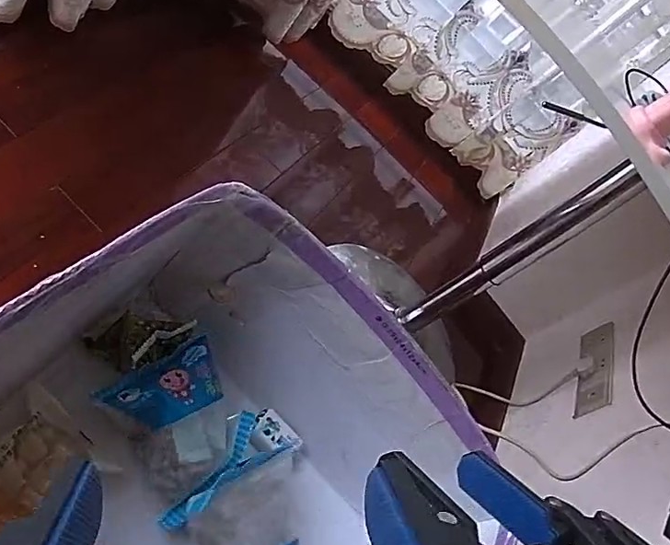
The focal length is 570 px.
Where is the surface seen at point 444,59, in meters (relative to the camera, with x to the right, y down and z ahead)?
(0.313, -0.574, 1.449)

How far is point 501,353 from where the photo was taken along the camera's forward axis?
4.586 feet

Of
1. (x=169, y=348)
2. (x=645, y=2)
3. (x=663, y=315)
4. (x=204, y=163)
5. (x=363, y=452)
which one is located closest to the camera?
(x=169, y=348)

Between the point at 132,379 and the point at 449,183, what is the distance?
4.969 ft

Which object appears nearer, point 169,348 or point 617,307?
point 169,348

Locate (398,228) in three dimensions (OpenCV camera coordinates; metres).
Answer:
(0.179, -0.122, 1.575)

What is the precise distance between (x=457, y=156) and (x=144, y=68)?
87.5cm

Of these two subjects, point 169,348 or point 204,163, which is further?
point 204,163

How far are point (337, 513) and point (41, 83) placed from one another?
1016 millimetres

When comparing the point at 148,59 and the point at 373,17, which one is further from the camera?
the point at 373,17

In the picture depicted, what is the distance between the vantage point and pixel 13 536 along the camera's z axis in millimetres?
72

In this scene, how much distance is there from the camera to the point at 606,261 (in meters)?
1.251

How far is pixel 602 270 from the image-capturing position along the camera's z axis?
1.259 meters

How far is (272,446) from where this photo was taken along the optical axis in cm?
32.6

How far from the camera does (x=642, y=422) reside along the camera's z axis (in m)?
0.835

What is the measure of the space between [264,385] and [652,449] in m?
0.718

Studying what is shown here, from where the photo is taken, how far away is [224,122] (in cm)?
128.0

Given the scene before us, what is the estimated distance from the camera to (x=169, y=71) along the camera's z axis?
1.254 meters

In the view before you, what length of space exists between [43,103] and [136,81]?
0.250 meters

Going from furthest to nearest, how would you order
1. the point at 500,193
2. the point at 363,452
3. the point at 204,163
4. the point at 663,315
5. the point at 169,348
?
the point at 500,193, the point at 204,163, the point at 663,315, the point at 363,452, the point at 169,348

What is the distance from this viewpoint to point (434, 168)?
1671 millimetres

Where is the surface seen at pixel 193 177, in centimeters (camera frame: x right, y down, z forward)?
(-28.4, -19.8, 112.7)

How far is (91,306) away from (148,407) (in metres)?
0.059
